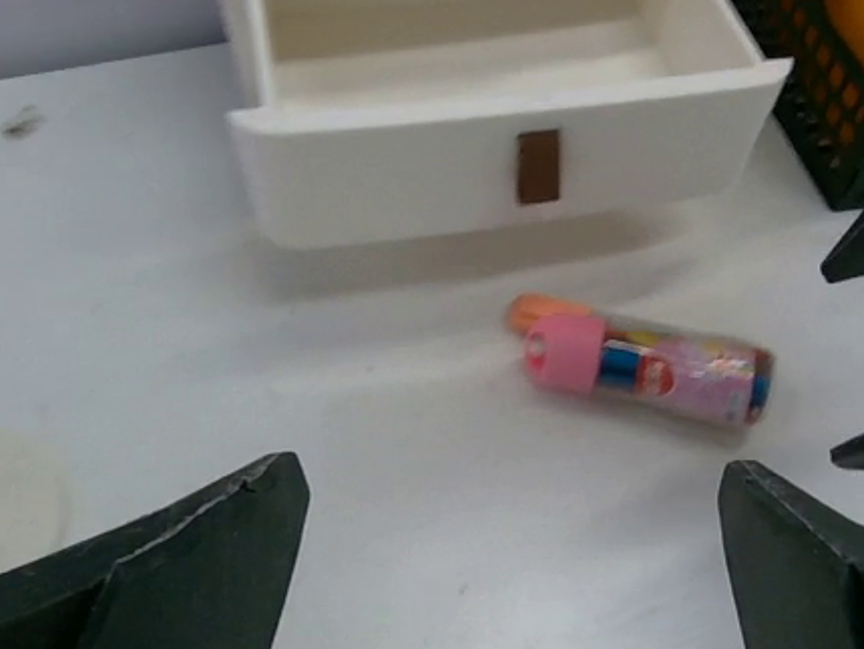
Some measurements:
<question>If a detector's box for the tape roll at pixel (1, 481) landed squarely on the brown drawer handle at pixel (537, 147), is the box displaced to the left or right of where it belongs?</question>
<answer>Right.</answer>
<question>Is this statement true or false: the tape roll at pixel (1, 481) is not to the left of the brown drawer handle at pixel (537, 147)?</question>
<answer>False.</answer>
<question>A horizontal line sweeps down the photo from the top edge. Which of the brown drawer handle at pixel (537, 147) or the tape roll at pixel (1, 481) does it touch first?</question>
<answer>The brown drawer handle.</answer>
